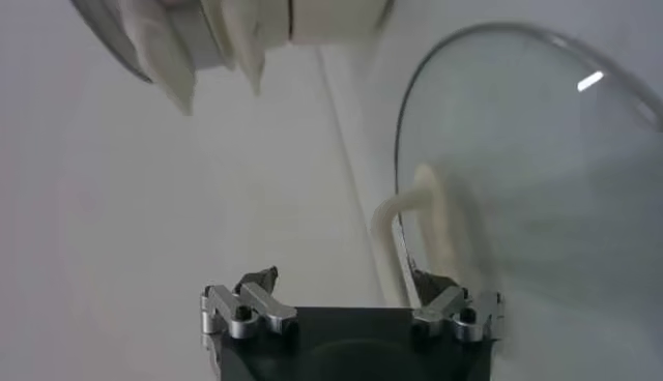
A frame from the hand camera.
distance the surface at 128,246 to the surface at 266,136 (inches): 11.4
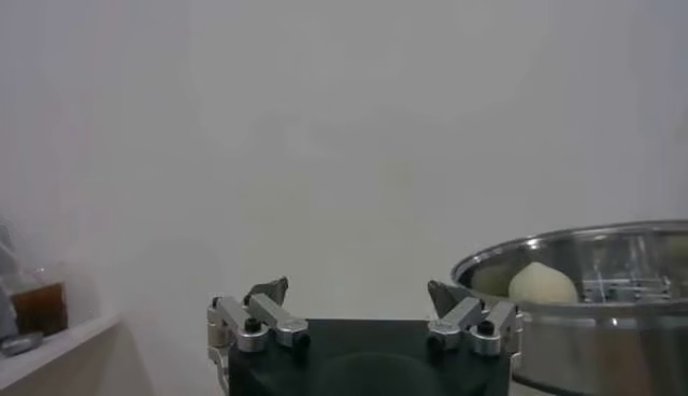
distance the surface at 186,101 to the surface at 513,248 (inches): 25.5
